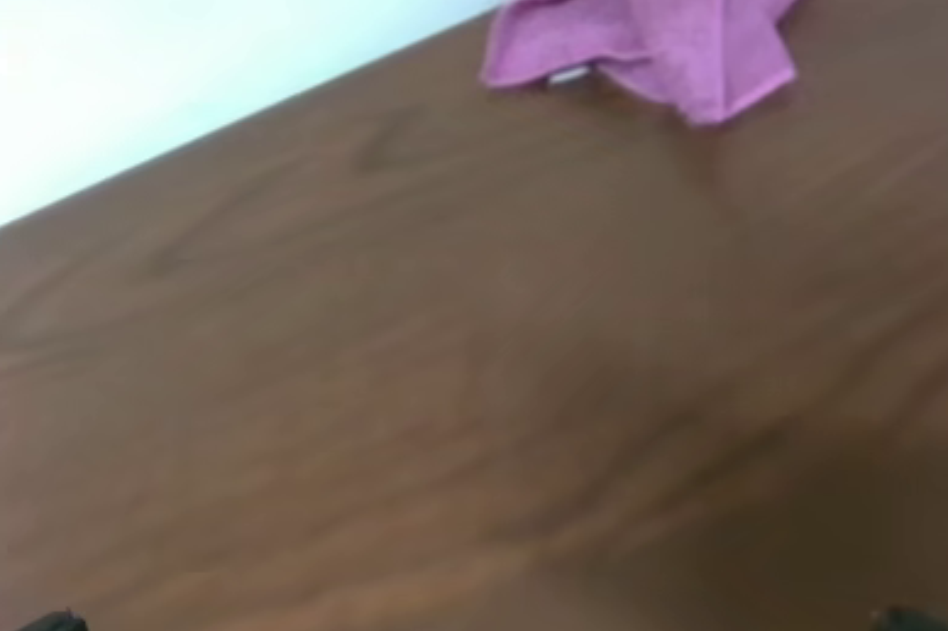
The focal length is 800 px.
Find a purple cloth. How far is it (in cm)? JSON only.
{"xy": [658, 15], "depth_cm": 36.9}
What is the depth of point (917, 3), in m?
0.365
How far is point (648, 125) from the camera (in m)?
0.375
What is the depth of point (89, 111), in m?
0.486
